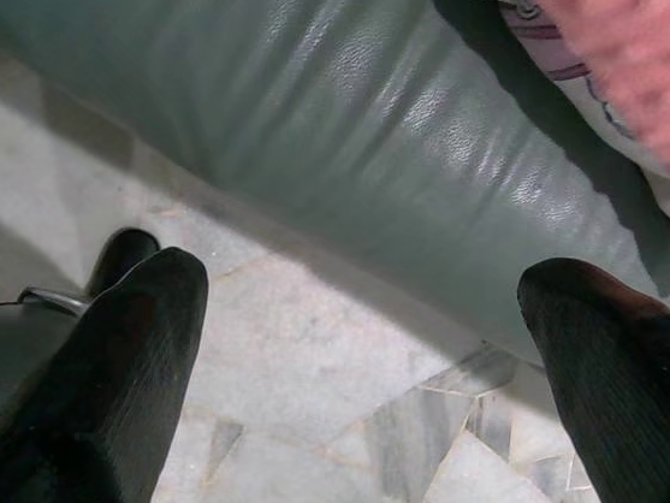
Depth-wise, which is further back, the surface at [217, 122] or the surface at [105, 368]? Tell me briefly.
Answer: The more distant is the surface at [217, 122].
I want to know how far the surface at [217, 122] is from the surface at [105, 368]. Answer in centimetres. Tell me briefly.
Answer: Close to 18.7 cm.
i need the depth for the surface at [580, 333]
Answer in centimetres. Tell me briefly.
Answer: Roughly 8.2 cm.
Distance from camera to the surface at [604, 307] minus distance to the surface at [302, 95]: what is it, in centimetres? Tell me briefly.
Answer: My estimate is -14.3 cm.
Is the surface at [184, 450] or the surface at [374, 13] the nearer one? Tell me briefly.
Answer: The surface at [374, 13] is in front.
